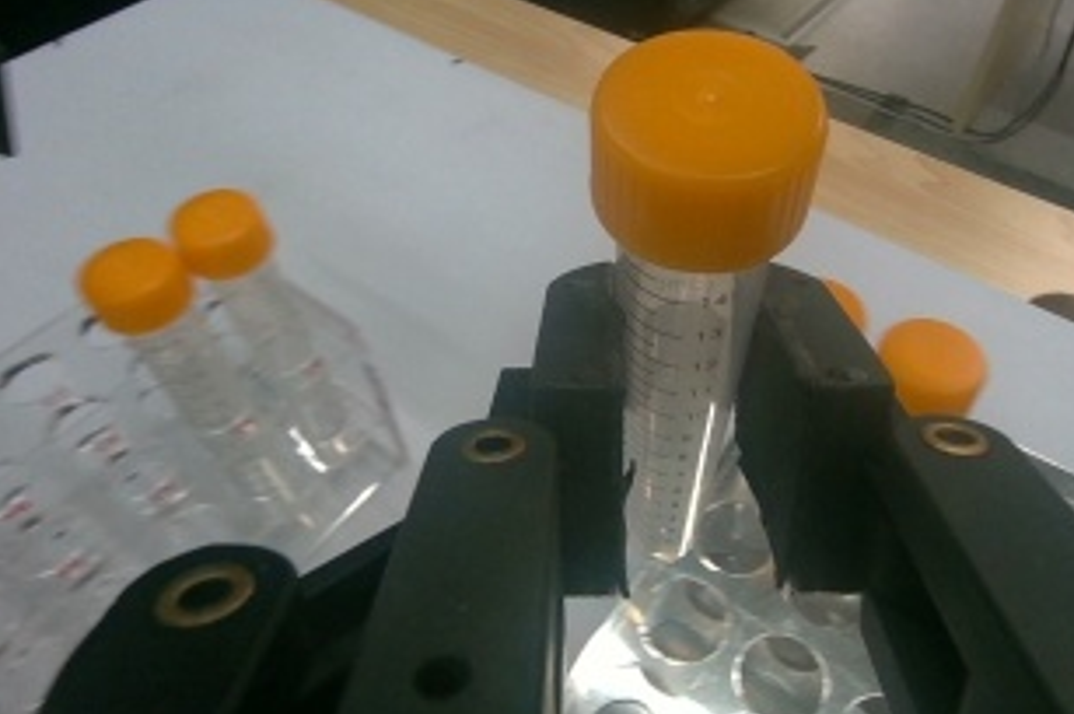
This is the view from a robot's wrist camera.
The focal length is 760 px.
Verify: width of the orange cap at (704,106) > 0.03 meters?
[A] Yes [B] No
B
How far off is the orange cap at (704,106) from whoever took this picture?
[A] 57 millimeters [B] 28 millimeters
A
